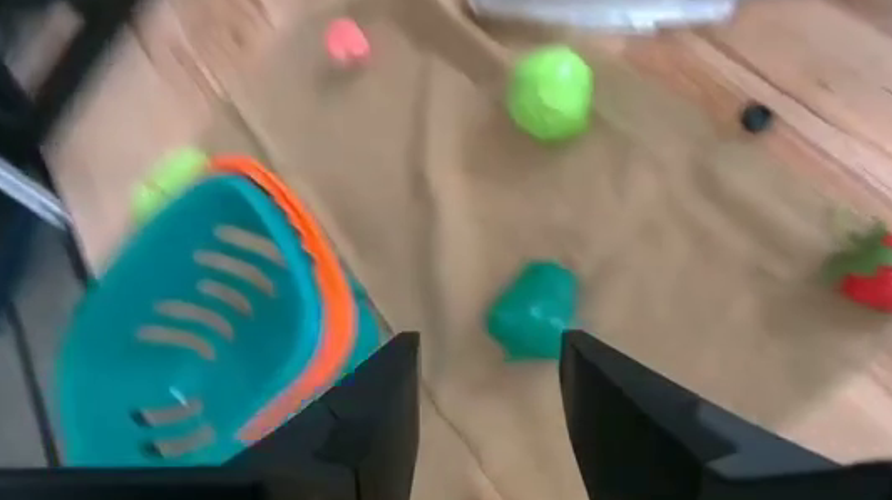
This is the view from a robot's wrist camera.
If the green ball at (548, 99) stays put, which way does the strawberry at (879, 270) go to reach it, right or left?
Answer: Left
left or right: which way does the small dark ball at (757, 117) go to reach the green ball at (548, 99)?
Answer: Left
With the strawberry at (879, 270) as the fixed target, is the green ball at (548, 99) moved down or up in the image?
Answer: Down
Which direction in the image, down or up, should the strawberry at (879, 270) be moved toward the small dark ball at (757, 117)?
Answer: Up
